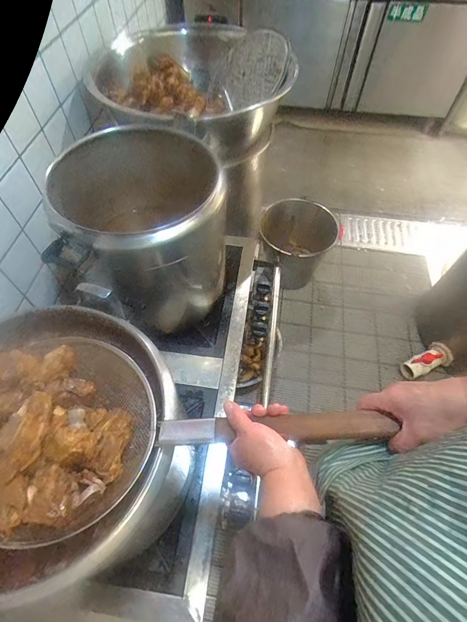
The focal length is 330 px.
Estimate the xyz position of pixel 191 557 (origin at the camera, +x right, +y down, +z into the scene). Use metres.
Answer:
(-0.101, 0.596, 0.799)

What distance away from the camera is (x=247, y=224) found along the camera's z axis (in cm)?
171.1

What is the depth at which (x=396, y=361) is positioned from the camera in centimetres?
153.3

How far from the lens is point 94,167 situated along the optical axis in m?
1.01

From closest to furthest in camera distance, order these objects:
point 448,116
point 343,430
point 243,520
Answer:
point 343,430 → point 243,520 → point 448,116

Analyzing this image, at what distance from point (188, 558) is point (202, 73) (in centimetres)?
178.8

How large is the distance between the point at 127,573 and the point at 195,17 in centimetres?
283.2

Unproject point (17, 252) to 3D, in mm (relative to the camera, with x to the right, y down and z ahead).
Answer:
(-686, -187, 1048)

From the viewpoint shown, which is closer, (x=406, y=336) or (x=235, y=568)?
(x=235, y=568)

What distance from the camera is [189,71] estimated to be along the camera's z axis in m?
1.50

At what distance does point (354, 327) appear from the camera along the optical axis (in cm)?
161.6

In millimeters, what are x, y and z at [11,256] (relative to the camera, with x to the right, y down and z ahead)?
(-690, -170, 1026)

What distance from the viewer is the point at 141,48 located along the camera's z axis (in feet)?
4.51

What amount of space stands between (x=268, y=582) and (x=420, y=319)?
64.92 inches

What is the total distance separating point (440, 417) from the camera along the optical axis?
36.0 cm

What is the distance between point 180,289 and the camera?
3.526 ft

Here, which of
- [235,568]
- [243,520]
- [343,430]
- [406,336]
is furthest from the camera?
[406,336]

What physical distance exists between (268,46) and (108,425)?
57.45 inches

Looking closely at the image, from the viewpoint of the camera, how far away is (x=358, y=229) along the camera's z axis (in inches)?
77.86

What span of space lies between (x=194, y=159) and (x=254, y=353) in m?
0.81

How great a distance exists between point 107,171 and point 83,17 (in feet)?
2.49

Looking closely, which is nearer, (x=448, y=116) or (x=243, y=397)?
(x=243, y=397)
